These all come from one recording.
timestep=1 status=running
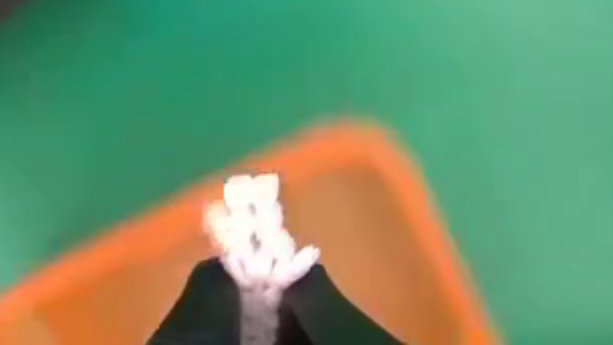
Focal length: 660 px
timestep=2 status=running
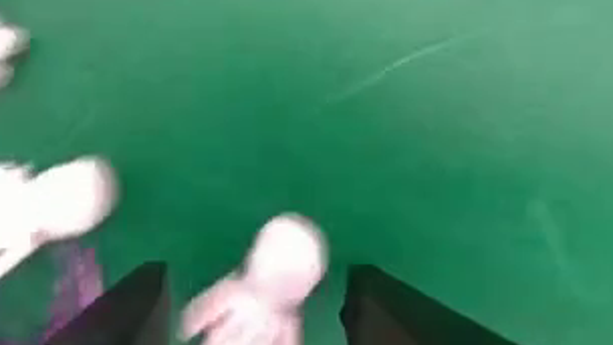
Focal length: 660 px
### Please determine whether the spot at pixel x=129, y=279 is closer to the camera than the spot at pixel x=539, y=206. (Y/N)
Y.

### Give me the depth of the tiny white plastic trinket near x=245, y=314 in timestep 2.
Roughly 11.2 cm from the viewpoint.

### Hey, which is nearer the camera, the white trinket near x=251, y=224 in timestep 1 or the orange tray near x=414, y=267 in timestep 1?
Looks like the white trinket.

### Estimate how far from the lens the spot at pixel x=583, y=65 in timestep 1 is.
Approximately 24.6 cm.

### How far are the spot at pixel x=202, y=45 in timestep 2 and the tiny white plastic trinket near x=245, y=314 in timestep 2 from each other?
~4.6 cm

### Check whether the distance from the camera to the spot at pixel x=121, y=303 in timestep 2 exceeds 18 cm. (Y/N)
N.

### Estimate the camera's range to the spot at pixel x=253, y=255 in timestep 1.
Estimated at 10.1 cm.

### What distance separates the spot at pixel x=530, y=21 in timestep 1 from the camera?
That's 24.1 cm.

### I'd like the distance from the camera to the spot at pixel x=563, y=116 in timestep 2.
The spot at pixel x=563, y=116 in timestep 2 sits about 11.7 cm away.

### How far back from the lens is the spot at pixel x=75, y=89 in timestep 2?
It's roughly 10.8 cm from the lens.

